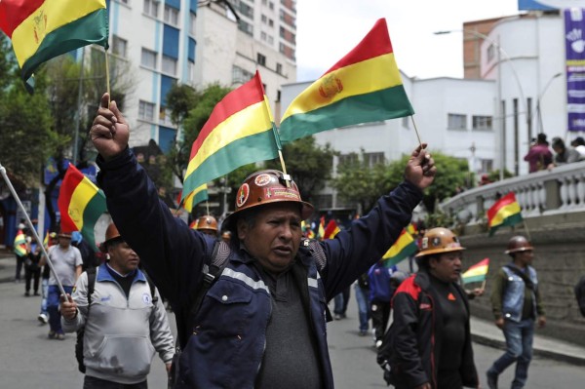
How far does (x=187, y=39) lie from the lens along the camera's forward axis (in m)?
46.7

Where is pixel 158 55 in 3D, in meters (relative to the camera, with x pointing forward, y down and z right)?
(43.91, -8.33, -8.01)

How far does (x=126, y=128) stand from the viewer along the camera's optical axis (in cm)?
264

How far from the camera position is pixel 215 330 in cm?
273

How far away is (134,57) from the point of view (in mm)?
41719

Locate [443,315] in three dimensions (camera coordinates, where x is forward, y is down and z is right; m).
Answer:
(5.06, 0.83, 1.04)

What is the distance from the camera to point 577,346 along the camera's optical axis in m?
11.9

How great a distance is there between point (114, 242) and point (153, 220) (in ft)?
8.65

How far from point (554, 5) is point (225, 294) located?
19893mm

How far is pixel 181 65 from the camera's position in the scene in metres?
46.2

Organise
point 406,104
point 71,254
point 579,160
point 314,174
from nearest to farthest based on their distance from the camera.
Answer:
1. point 406,104
2. point 71,254
3. point 579,160
4. point 314,174

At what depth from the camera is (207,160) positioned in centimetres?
438

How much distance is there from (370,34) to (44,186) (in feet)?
108

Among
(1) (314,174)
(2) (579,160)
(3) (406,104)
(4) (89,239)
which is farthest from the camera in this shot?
(1) (314,174)

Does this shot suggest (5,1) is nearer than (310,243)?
No

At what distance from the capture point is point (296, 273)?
298 cm

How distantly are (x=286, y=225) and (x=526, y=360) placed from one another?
599 cm

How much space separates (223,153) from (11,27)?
1.40 m

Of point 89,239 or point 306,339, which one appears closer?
point 306,339

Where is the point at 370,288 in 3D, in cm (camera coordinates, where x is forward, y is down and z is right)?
(1197, 153, 126)

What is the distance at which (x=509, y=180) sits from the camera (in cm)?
1553

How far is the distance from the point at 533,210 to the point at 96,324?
11104 millimetres

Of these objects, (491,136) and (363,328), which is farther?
(491,136)
